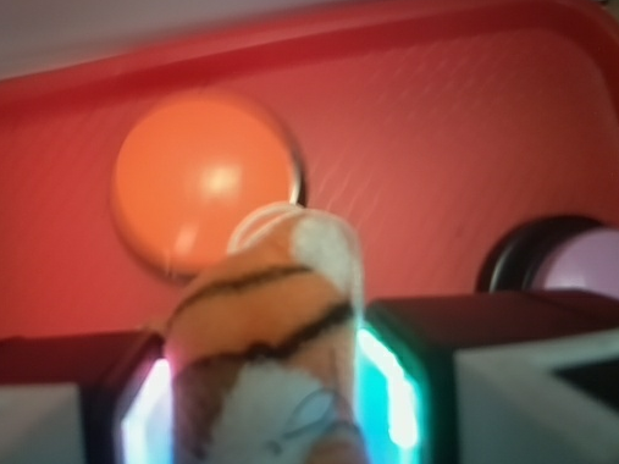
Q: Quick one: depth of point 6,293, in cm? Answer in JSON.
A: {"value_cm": 18.2}
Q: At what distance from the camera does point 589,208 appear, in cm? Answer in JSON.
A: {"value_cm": 20.1}
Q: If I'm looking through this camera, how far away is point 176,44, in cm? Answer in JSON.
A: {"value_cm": 17.8}
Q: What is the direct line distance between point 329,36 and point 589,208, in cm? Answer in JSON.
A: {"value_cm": 15.1}
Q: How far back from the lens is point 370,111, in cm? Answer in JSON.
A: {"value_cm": 19.1}
